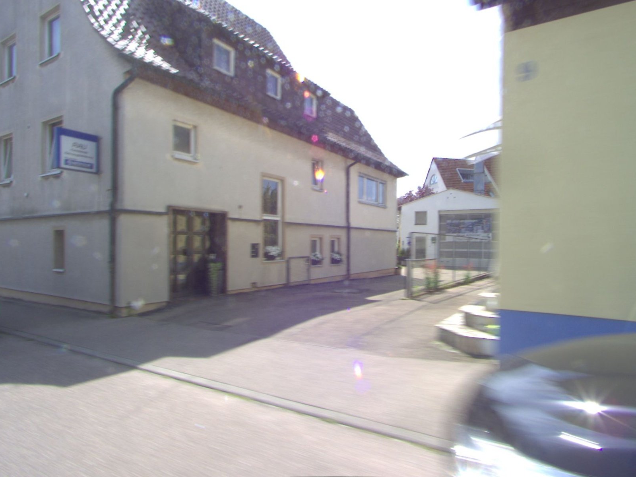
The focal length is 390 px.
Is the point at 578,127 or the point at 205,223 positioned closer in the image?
the point at 578,127

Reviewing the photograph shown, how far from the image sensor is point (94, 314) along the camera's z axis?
8459mm

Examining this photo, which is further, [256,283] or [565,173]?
[256,283]

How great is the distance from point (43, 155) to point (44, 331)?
5261 mm

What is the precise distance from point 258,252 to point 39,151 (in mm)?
6115

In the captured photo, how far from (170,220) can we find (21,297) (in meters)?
5.51

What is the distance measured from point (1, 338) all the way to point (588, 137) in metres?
9.14

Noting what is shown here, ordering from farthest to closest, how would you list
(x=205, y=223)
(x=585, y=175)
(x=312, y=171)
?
1. (x=312, y=171)
2. (x=205, y=223)
3. (x=585, y=175)

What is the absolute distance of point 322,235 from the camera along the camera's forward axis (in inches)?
558

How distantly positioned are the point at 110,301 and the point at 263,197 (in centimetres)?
489

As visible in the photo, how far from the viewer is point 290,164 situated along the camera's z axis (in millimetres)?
12735

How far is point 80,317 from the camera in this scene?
828cm

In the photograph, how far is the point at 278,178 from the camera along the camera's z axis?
40.1 feet

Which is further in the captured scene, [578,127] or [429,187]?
[429,187]

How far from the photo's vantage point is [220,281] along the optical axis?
1013 cm

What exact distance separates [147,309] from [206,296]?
5.52ft

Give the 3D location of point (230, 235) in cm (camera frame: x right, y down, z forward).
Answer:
(-232, -9, 1048)

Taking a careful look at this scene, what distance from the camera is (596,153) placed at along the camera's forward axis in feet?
12.3

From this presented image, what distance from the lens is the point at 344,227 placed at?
1549cm

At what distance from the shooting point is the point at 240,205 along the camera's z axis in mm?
10837

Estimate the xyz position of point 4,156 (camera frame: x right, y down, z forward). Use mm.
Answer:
(-9048, -2292, 11713)

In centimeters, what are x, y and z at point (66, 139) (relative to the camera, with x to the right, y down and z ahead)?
(-504, -191, 808)

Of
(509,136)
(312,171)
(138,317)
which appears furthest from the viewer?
(312,171)
